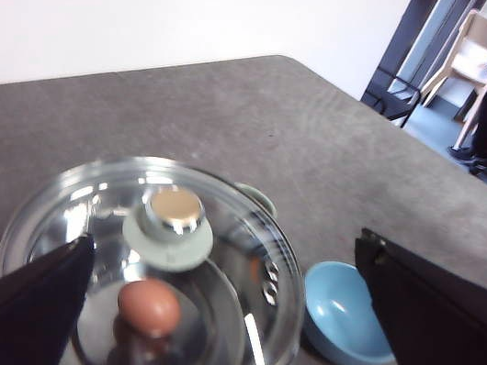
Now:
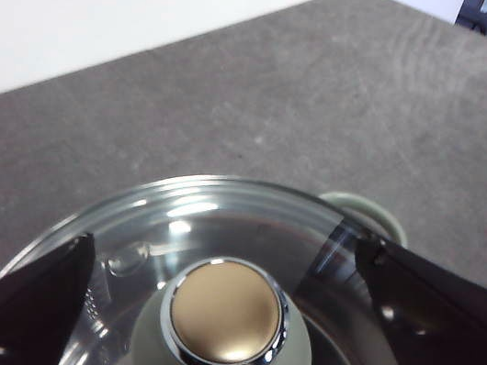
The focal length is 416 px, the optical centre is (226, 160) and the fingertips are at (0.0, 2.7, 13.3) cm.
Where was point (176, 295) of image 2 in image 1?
[152, 200]
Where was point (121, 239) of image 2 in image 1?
[108, 190]
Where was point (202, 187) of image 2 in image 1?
[161, 167]
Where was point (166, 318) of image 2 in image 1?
[149, 208]
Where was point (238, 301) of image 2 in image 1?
[183, 206]
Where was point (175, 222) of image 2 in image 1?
[142, 186]
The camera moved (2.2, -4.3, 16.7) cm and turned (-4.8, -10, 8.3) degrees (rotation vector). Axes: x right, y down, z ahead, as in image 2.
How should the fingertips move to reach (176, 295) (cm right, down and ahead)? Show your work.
In image 1: (152, 200)
Lens distortion: small
With the camera's turn undone = (152, 200) rotated by (4.8, 10, -8.3) degrees = (229, 170)
Shift in y = 170 − 295 = -125 px
Pixels from centre = 170 − 160 = 10 px
Depth = (focal length × move down − pixels from centre × move ahead) ÷ shift = (416 × (-4.3) − 10 × 16.7) ÷ (-125) = (-1788.8 − 167) ÷ (-125) = -1955.8 ÷ (-125) = 15.6 cm
Right of the camera = (x − centre x) × depth ÷ focal length = (176 − 226) × 15.6 ÷ 416 = -1.9 cm
Down from the camera = (y − centre y) × depth ÷ focal length = (295 − 160) × 15.6 ÷ 416 = 5.1 cm
Offset = (right, down, depth) − fingertips = (-1.9, 5.1, 15.6) − (0.0, 2.7, 13.3) = (-1.9, 2.4, 2.3) cm
Between the fingers? no
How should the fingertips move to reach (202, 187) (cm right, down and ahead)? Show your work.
In image 1: (161, 167)
Lens distortion: small
With the camera's turn undone = (161, 167) rotated by (4.8, 10, -8.3) degrees = (233, 136)
Shift in y = 136 − 187 = -51 px
Pixels from centre = 136 − 160 = -24 px
Depth = (focal length × move down − pixels from centre × move ahead) ÷ shift = (416 × (-4.3) − (-24) × 16.7) ÷ (-51) = (-1788.8 − (-400.8)) ÷ (-51) = -1388 ÷ (-51) = 27.2 cm
Right of the camera = (x − centre x) × depth ÷ focal length = (202 − 226) × 27.2 ÷ 416 = -1.6 cm
Down from the camera = (y − centre y) × depth ÷ focal length = (187 − 160) × 27.2 ÷ 416 = 1.8 cm
Offset = (right, down, depth) − fingertips = (-1.6, 1.8, 27.2) − (0.0, 2.7, 13.3) = (-1.6, -0.9, 13.9) cm
Between the fingers? no
